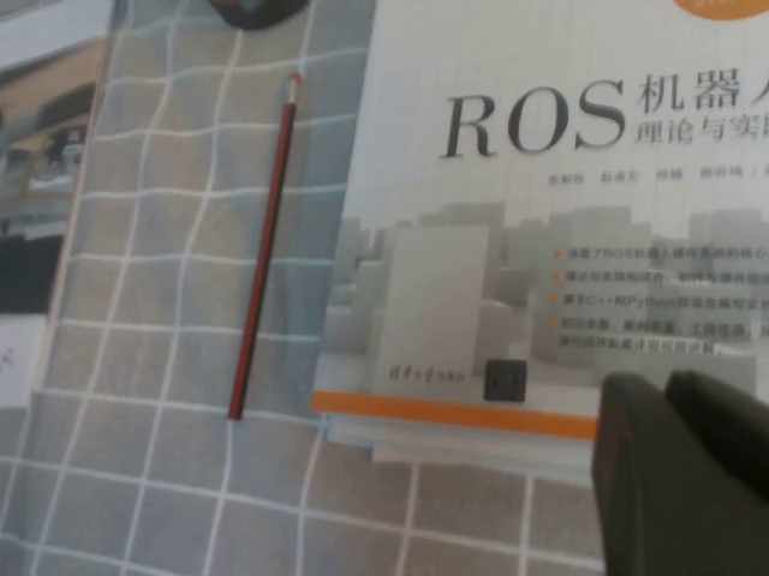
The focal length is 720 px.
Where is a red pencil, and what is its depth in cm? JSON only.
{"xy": [266, 246], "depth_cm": 36.7}
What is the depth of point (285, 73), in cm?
40.4
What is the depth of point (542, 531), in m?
0.275
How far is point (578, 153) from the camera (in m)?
0.273
